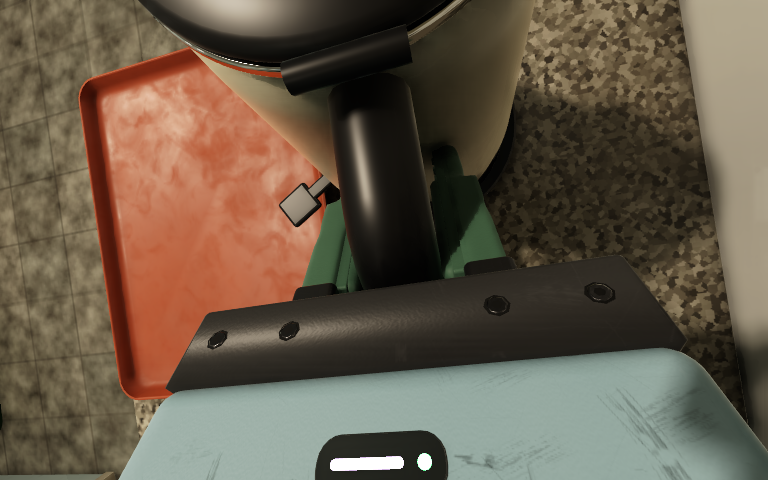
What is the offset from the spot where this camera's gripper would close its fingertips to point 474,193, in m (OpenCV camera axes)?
(0.020, 0.012, -0.046)

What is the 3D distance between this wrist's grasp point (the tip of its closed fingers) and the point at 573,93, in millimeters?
259

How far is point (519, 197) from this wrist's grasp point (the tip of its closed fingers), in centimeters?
20.9

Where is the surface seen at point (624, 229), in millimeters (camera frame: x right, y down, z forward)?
(228, -10, 300)

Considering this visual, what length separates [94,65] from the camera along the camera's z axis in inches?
59.52

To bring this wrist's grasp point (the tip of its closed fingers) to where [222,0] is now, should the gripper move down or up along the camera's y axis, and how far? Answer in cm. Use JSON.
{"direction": "up", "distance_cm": 2.5}

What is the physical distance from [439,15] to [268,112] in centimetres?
6.4

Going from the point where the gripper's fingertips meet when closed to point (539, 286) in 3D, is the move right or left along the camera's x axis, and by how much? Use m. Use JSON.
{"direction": "right", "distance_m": 0.020}

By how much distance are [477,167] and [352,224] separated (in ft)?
0.480

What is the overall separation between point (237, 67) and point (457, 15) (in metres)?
0.055

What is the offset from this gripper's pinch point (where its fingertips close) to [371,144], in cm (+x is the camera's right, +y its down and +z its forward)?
(-1.3, 0.4, -7.4)

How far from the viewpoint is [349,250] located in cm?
10.0

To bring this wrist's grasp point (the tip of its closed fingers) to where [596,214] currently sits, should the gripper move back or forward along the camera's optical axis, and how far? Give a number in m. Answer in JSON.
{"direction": "forward", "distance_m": 0.153}

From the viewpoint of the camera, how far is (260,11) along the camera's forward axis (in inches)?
2.67

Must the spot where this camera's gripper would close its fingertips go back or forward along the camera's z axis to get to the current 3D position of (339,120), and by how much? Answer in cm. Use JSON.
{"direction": "back", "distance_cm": 6.9}

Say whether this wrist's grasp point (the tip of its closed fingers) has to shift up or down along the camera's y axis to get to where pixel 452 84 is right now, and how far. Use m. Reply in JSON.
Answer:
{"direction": "up", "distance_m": 0.019}

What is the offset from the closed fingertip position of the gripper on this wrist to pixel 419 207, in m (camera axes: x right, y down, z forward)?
(-0.001, 0.020, -0.072)

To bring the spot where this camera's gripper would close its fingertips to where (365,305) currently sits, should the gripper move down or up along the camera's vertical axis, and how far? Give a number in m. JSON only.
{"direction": "down", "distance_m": 0.042}

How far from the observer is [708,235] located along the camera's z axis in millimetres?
287

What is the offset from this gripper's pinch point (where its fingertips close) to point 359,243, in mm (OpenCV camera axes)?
(-16, 29, -71)
